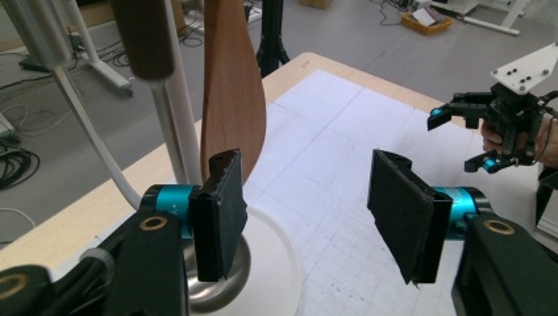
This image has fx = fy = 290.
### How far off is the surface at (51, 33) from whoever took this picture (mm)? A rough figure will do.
around 121 mm

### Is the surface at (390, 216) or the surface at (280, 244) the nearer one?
the surface at (390, 216)

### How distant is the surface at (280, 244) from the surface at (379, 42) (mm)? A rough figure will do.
around 2436 mm

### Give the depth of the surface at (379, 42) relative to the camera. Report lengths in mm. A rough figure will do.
around 2394 mm

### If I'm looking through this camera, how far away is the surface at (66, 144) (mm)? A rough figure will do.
around 1352 mm

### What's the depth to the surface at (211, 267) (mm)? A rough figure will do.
around 75 mm

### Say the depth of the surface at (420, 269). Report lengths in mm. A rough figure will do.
around 75 mm

